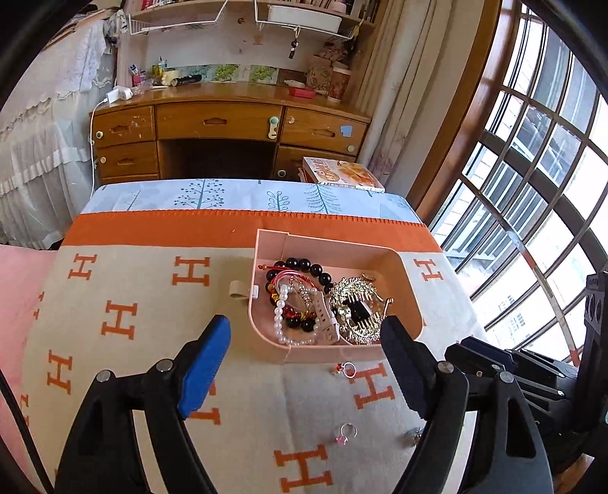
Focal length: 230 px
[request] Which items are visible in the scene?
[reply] Pink tray, bracelets, rings, patterned cloth, wooden desk, curtain, window, grippers
[request] What distance separates the spot @ [146, 351] from the spot at [189, 310]? Use a full sentence.
[reply] The spot at [189, 310] lies at a distance from the spot @ [146, 351] of about 6.7 cm.
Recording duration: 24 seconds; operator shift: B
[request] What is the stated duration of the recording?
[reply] The stated duration of the recording is 24 seconds.
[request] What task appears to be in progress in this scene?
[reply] Tidying jewellery into a container
[request] Which is further into the scene, the spot @ [146, 351] or the pink tray @ [412, 296]? Use a full sentence.
[reply] Given the spot @ [146, 351] and the pink tray @ [412, 296], the farther one from the lens is the pink tray.
[request] Give me the range from the camera to the spot at [262, 341]. Use a full sentence.
[reply] The estimated depth of the spot at [262, 341] from the camera is 17.8 cm.
[request] Can you tell how far the spot at [339, 202] is from the camera? Use a full sentence.
[reply] From where the picture was taken, the spot at [339, 202] is about 41.2 cm away.
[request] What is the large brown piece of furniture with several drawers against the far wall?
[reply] A wooden desk
